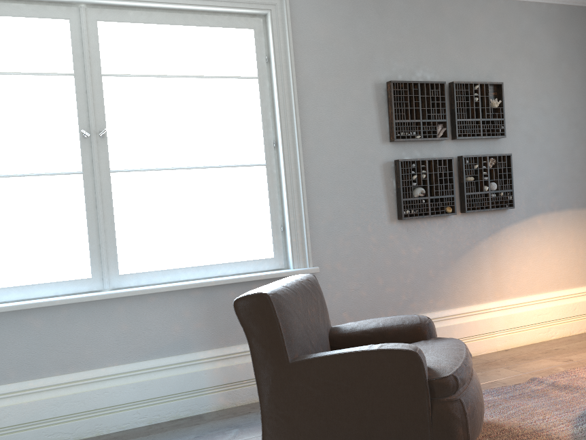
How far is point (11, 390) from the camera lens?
10.2ft

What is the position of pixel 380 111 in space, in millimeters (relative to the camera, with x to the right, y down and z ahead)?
(603, -752, 4192)

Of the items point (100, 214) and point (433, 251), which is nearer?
point (100, 214)

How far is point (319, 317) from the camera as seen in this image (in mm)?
2930

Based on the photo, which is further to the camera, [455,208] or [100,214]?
[455,208]

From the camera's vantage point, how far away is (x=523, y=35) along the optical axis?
15.7ft

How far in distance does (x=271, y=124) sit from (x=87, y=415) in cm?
205

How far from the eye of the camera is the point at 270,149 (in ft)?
12.7

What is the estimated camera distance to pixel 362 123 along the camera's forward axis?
4.12m

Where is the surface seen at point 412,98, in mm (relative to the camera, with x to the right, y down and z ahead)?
(831, -849, 4235)

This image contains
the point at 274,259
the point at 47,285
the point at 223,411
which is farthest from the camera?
the point at 274,259

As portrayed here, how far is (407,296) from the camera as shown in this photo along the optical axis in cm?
421

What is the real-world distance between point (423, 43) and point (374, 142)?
0.86m

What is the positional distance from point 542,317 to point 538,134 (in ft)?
4.65

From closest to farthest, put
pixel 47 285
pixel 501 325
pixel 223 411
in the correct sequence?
pixel 47 285 < pixel 223 411 < pixel 501 325

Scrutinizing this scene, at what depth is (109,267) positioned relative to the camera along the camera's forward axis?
135 inches

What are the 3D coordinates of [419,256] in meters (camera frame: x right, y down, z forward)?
(0.89, 0.26, 4.28)

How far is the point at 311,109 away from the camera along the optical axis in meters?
3.96

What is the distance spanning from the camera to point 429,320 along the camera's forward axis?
2.99 metres

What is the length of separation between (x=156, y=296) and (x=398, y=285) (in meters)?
1.68

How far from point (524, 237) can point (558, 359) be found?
100cm

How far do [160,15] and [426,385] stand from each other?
2.62m

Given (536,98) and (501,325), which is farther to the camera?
(536,98)
